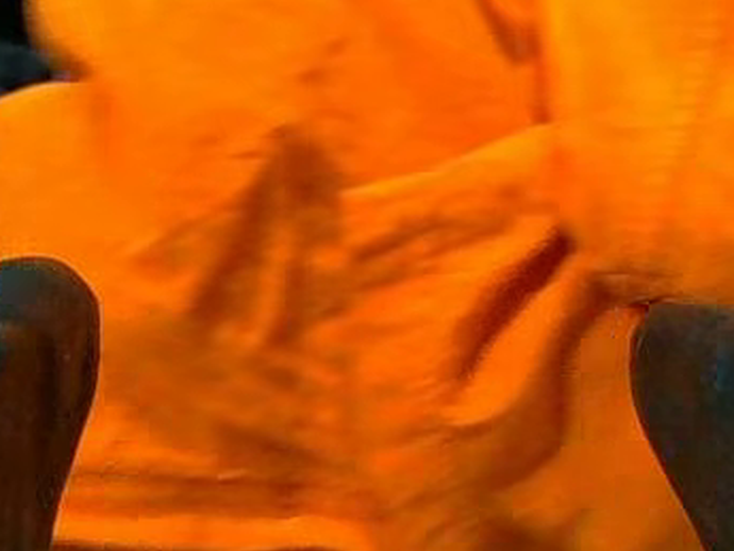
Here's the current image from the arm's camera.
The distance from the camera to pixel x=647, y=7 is one hundred ninety-nine millimetres.
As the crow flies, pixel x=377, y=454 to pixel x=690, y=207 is eighty-one millimetres.
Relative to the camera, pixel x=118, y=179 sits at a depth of one hundred seventy-one millimetres.
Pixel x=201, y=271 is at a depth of one hundred sixty-four millimetres.
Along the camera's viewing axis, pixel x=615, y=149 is one hundred seventy-seven millimetres out.
